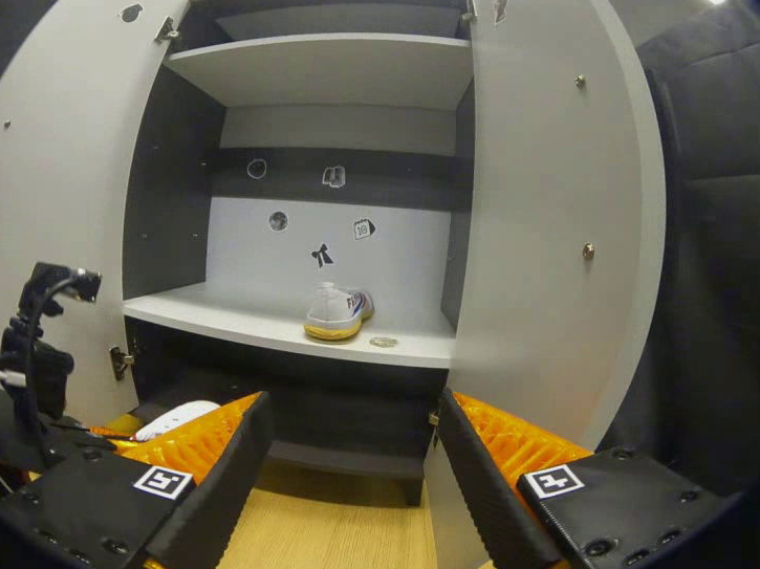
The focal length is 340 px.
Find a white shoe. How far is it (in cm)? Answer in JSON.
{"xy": [339, 308], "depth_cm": 40.2}
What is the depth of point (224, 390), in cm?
51.2
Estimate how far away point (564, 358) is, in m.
0.134
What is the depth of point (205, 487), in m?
0.064
